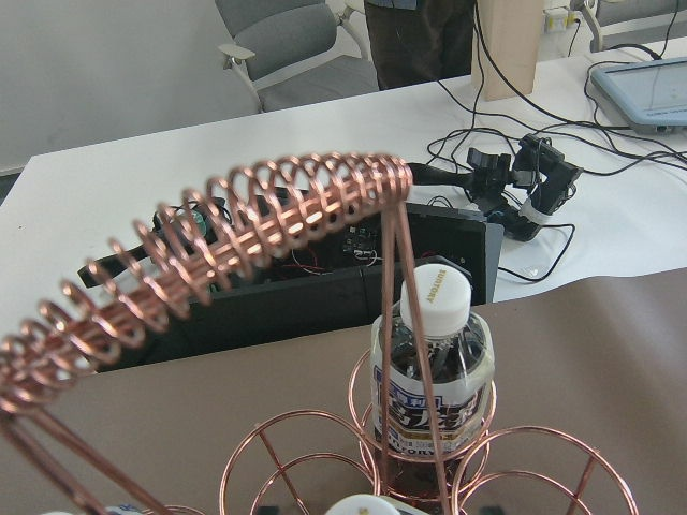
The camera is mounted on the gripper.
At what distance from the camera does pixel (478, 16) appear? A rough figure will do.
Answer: 36 in.
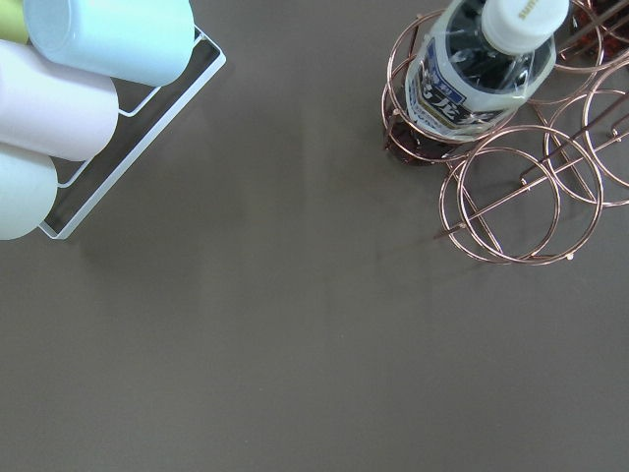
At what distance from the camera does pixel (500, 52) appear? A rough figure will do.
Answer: 8 in.
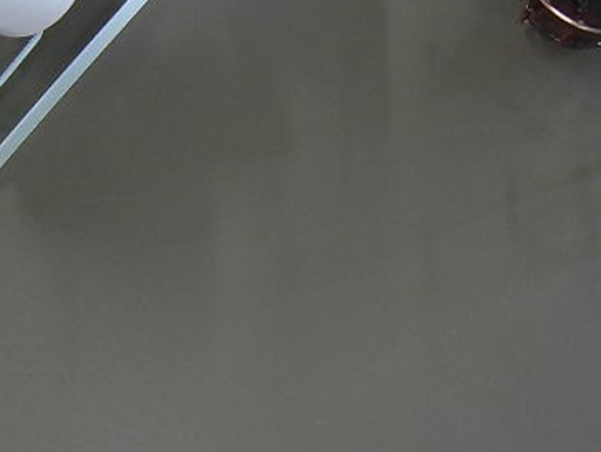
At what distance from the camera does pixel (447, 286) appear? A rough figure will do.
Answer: 16 in.
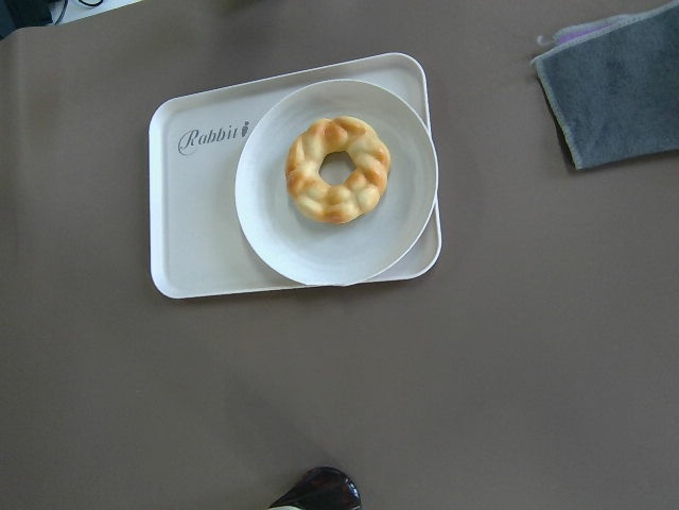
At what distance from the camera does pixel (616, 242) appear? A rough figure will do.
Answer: 16 in.
